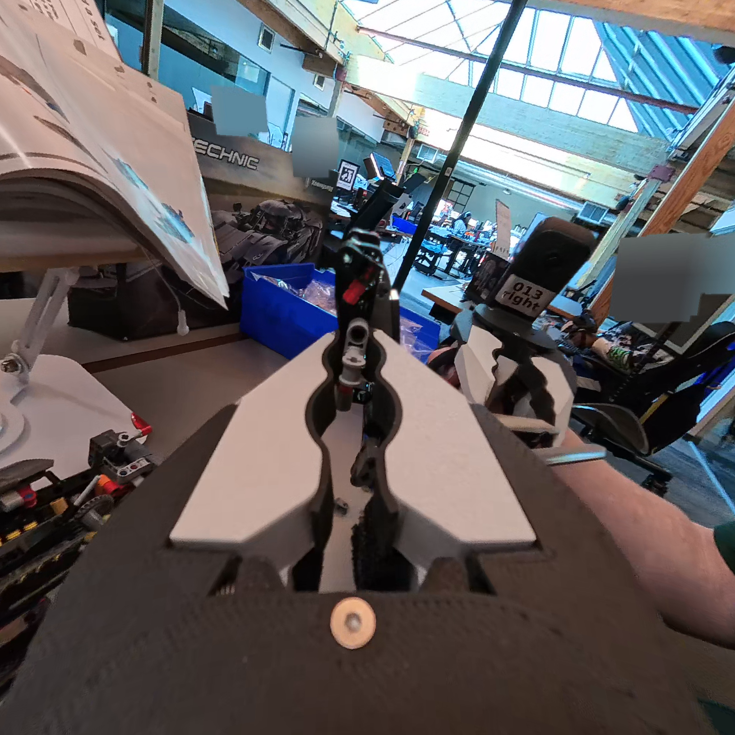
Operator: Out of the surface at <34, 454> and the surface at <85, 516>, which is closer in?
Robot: The surface at <85, 516>.
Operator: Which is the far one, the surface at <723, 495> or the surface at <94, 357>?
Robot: The surface at <723, 495>.
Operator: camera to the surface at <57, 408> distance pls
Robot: About 12.4 inches.
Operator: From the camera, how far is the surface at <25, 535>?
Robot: About 7.8 inches.
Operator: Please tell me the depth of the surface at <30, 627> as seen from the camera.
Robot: About 6.8 inches.
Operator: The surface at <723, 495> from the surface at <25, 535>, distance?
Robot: About 154.0 inches.
